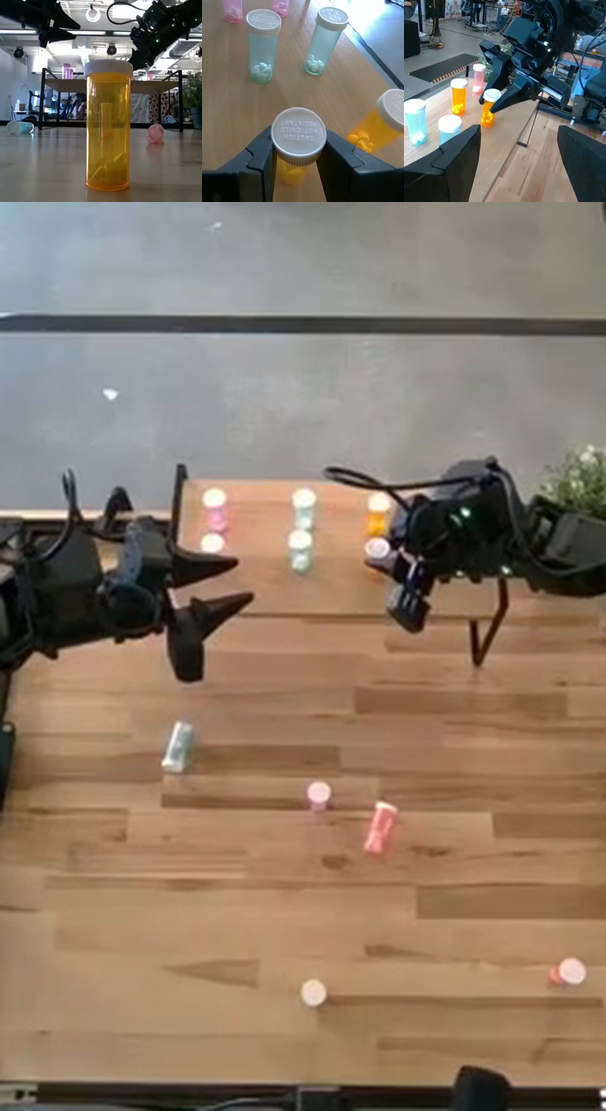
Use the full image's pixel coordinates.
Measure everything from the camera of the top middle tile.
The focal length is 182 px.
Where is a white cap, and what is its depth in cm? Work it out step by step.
Location: (298, 141)
Edge pixels: (288, 109), (311, 163)
Span in the image = sqrt((311 - 288)**2 + (163 - 109)**2) = 59 px
True span ~ 2.8 cm
Depth = focal length * true span / span in the image = 182 * 2.8 / 59 = 8.6 cm
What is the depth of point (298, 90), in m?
0.177
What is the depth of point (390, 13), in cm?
233.4
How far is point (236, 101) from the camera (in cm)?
16.3
